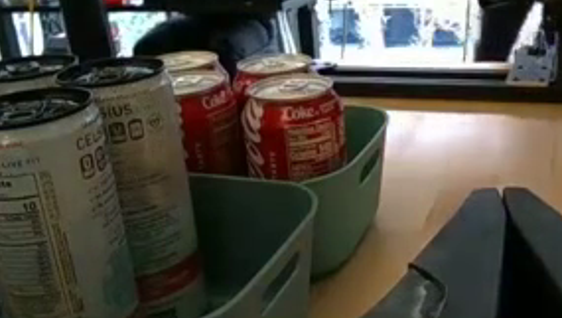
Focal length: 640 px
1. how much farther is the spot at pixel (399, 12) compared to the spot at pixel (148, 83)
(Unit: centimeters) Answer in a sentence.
The range offset of the spot at pixel (399, 12) beyond the spot at pixel (148, 83) is 222.9 cm.
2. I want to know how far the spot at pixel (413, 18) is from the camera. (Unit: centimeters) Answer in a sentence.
Measured from the camera, the spot at pixel (413, 18) is 257.7 cm away.
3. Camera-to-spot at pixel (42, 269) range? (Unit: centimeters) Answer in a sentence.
From the viewpoint of this photo, the spot at pixel (42, 269) is 31.8 cm away.
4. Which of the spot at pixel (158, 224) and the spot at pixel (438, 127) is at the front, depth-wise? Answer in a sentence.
Of the spot at pixel (158, 224) and the spot at pixel (438, 127), the one in front from the camera's view is the spot at pixel (158, 224).
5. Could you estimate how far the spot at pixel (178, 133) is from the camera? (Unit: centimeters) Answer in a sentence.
The range from the camera to the spot at pixel (178, 133) is 38.4 cm.
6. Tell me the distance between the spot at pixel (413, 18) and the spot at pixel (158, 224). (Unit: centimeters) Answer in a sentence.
The vector from the spot at pixel (413, 18) to the spot at pixel (158, 224) has a length of 235.9 cm.
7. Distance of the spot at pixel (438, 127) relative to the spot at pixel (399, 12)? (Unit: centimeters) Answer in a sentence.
From the spot at pixel (399, 12) to the spot at pixel (438, 127) it is 199.5 cm.
